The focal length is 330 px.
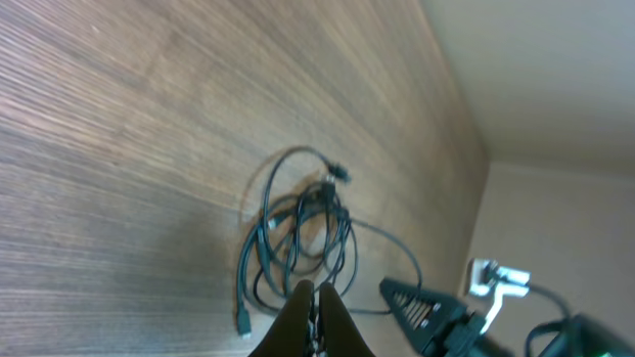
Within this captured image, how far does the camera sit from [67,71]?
19.0cm

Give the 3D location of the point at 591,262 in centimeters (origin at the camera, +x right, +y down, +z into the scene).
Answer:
(65.0, 19.9, 77.2)

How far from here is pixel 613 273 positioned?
2.444ft

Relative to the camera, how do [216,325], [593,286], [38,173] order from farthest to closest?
1. [593,286]
2. [216,325]
3. [38,173]

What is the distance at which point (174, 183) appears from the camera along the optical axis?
0.810 ft

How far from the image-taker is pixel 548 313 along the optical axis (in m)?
0.784

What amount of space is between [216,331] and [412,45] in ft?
1.506

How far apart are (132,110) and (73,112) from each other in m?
0.033

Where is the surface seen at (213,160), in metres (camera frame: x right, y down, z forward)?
(-0.085, -0.015, 0.270)

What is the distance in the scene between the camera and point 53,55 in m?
0.184

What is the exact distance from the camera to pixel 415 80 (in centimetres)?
52.4

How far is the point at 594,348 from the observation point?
26.2cm

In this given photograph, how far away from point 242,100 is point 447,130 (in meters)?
0.498

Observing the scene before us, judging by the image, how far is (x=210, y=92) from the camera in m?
0.259

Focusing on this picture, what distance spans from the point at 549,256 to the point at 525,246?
5.7 centimetres

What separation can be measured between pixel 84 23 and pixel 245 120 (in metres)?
0.127

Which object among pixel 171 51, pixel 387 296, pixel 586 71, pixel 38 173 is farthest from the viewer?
pixel 586 71

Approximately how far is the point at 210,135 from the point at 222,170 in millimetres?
31

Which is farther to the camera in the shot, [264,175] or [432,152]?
[432,152]

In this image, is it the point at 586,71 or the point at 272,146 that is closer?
the point at 272,146

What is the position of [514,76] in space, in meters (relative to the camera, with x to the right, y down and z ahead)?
(0.363, -0.188, 0.604)

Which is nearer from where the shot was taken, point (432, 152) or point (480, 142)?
point (432, 152)

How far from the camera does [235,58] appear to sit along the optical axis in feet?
0.891
